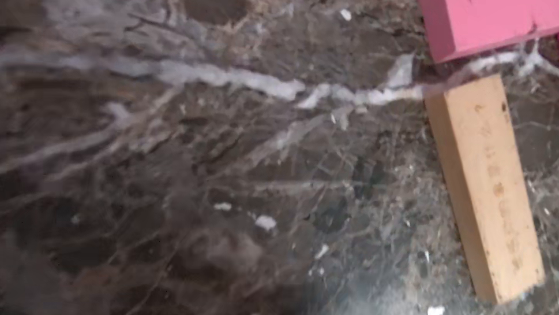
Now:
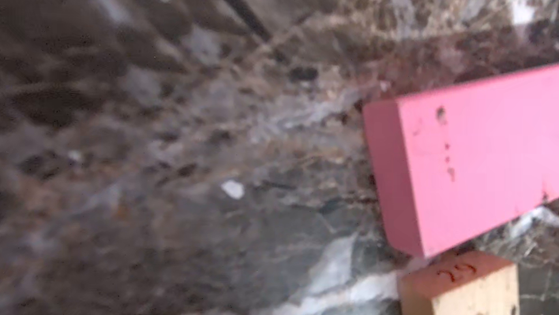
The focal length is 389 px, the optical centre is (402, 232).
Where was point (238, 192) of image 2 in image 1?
[348, 17]
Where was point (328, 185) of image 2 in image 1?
[396, 20]
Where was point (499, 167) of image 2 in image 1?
[500, 0]
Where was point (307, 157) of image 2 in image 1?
[384, 0]
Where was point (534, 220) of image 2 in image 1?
[536, 66]
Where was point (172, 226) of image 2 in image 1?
[317, 31]
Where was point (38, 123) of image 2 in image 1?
out of view
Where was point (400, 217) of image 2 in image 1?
[439, 33]
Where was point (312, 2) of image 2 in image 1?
out of view
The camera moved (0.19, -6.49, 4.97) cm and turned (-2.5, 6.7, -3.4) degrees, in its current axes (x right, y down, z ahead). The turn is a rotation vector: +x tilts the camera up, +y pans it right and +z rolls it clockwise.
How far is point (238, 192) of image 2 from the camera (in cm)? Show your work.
Same point in image 1: (348, 17)
Lens distortion: small, but non-square pixels can throw off triangulation
Depth by eye ≈ 7.0 cm
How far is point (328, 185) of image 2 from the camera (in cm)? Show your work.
Same point in image 1: (396, 20)
Lens distortion: small, but non-square pixels can throw off triangulation
Depth by eye ≈ 7.8 cm
